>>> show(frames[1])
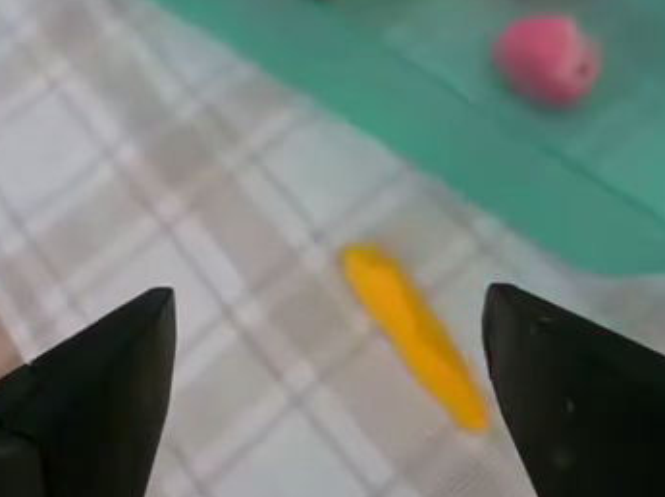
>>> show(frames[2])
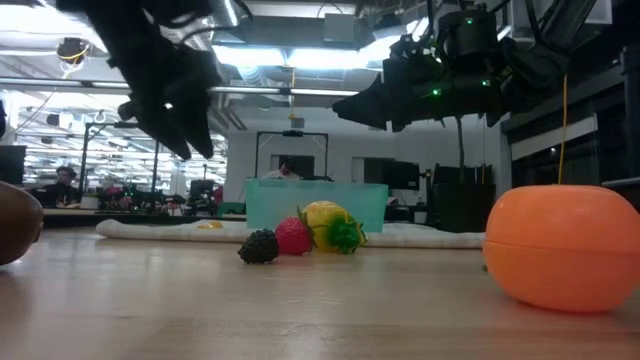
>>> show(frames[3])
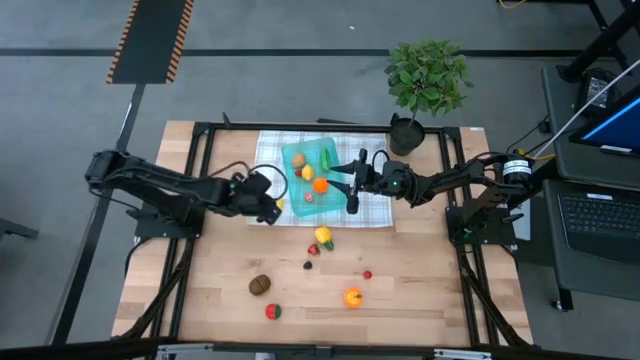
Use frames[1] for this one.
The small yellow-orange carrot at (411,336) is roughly 17 millimetres across.
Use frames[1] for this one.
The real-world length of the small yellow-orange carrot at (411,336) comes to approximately 68 millimetres.
